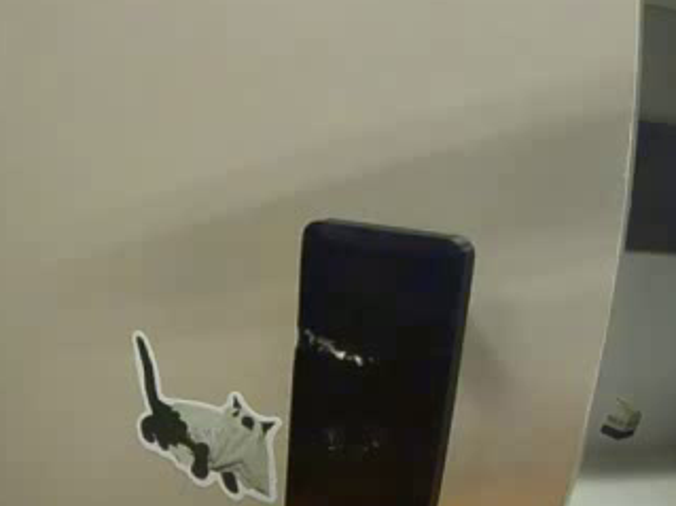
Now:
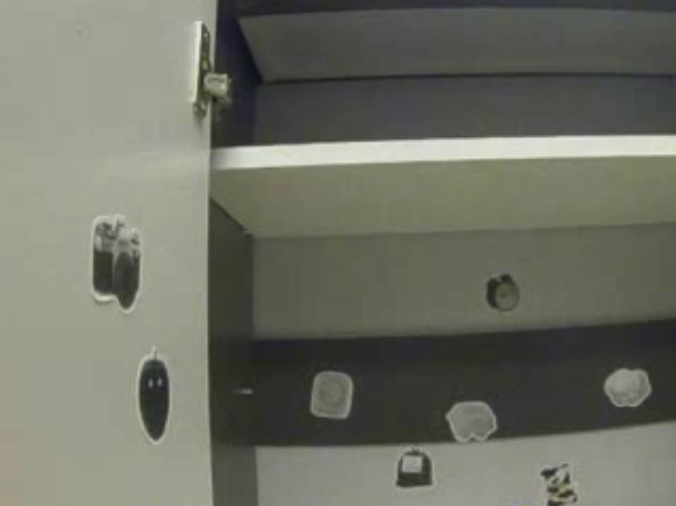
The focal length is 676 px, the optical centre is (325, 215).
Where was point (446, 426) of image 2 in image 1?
hidden
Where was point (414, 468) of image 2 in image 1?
hidden
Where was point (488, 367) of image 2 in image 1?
hidden
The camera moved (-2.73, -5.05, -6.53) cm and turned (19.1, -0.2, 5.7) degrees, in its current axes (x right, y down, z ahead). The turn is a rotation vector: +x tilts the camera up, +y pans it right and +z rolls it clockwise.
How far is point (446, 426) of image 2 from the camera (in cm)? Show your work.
In image 1: hidden, so can't triangulate
Estimated depth ≈ 61.5 cm
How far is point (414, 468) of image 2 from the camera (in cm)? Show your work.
In image 1: hidden, so can't triangulate
Estimated depth ≈ 61.8 cm
